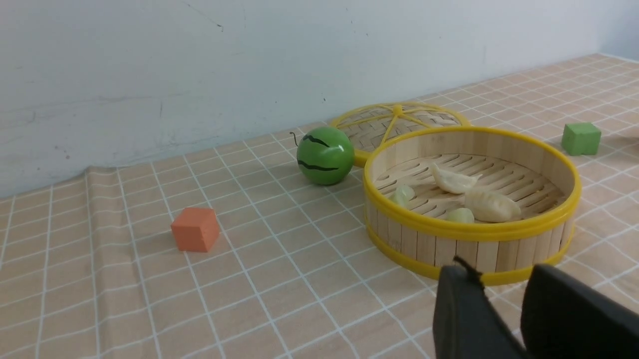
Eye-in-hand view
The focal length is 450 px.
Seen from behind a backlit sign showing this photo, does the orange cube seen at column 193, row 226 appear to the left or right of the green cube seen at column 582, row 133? right
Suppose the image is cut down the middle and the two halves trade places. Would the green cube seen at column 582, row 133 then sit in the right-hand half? no
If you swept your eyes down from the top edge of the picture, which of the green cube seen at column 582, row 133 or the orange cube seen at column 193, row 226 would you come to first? the green cube
